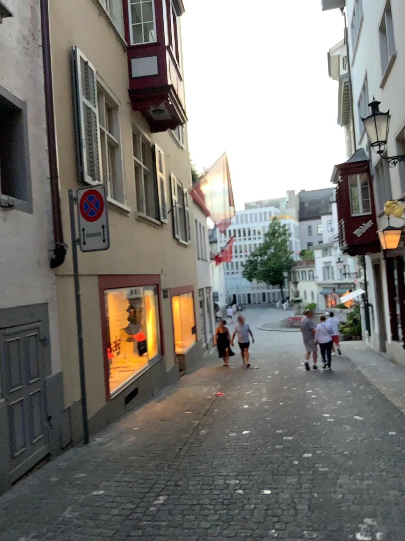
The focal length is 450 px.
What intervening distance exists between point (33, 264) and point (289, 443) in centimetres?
332

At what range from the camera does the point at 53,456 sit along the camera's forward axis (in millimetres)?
4984

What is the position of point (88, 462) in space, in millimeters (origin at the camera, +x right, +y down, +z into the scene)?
(-1179, 2064, 4727)

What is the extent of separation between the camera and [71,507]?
360 centimetres

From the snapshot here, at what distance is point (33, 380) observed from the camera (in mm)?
4680

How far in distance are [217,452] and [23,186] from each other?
3.38 meters

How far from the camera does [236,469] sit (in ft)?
14.0

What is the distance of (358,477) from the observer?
391 centimetres

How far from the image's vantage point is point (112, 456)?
491cm

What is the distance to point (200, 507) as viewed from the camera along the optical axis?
348 cm

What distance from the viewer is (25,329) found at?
4527 mm

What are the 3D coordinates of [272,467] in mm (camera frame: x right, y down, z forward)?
(662, 1897, 4254)

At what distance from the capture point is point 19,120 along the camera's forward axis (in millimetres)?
4395

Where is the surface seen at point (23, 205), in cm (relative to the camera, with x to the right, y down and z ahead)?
(-176, -59, 446)
